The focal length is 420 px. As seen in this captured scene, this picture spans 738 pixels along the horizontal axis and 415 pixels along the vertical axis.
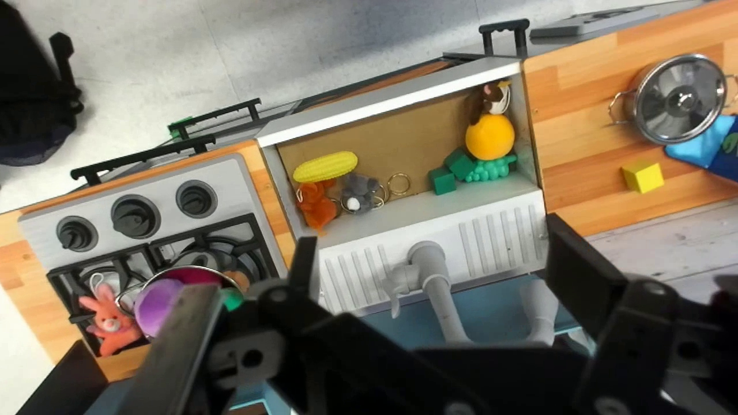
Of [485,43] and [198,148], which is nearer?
[198,148]

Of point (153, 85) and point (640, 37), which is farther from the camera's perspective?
point (153, 85)

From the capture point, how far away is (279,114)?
805 mm

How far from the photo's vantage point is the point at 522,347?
9.7 cm

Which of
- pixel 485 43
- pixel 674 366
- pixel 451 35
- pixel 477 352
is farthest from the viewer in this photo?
pixel 451 35

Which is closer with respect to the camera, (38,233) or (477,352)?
(477,352)

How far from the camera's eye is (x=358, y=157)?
59.1 cm

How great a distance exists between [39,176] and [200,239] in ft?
2.603

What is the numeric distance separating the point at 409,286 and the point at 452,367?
0.415 metres

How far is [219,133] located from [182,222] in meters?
0.328

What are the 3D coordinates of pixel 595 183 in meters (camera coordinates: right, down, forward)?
(0.280, -0.032, 0.525)

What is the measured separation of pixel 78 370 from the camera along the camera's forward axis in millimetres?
516

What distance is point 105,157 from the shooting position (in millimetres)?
1002

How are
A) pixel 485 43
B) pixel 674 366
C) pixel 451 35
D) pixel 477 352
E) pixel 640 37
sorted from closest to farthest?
pixel 477 352
pixel 674 366
pixel 640 37
pixel 485 43
pixel 451 35

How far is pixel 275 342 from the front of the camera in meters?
0.117

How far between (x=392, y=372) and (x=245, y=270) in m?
0.454

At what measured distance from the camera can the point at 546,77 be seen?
48.1 cm

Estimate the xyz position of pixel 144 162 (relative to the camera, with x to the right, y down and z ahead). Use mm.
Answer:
(-291, -61, 549)

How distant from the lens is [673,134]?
48.1cm

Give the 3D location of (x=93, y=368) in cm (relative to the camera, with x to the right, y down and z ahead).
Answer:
(-34.9, 20.1, 53.5)

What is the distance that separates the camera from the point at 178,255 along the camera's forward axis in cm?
50.3

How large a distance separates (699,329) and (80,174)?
0.640 metres

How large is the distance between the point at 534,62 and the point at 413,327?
1.086 ft
